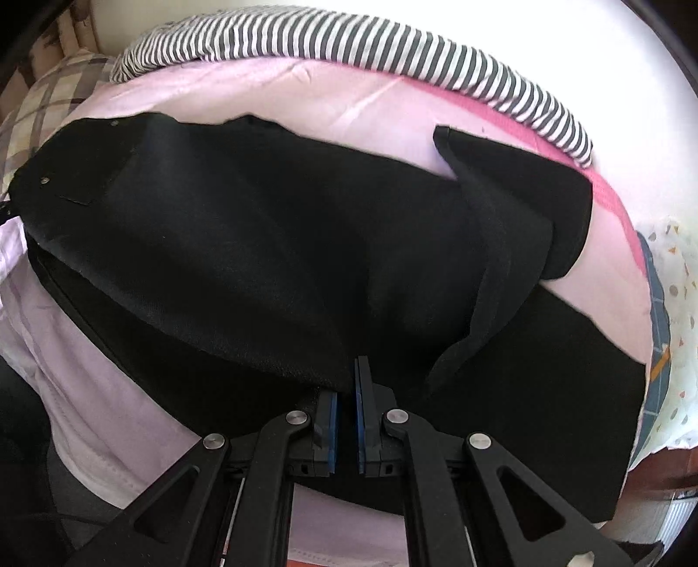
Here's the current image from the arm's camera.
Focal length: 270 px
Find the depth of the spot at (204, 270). Close to 12.2 centimeters.
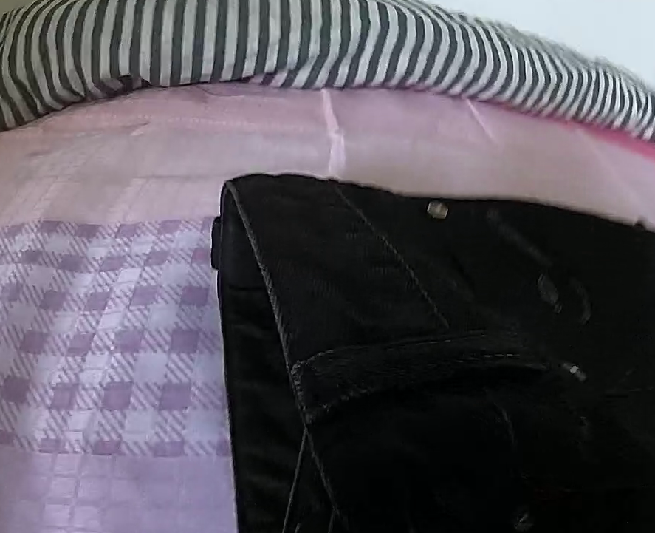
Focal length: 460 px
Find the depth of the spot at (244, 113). Close to 35.7 centimeters.
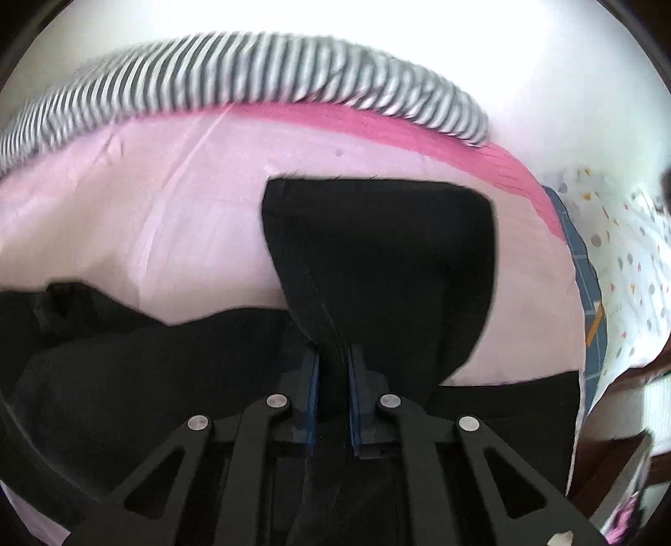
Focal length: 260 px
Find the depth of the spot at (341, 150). Close to 23.9 centimeters.
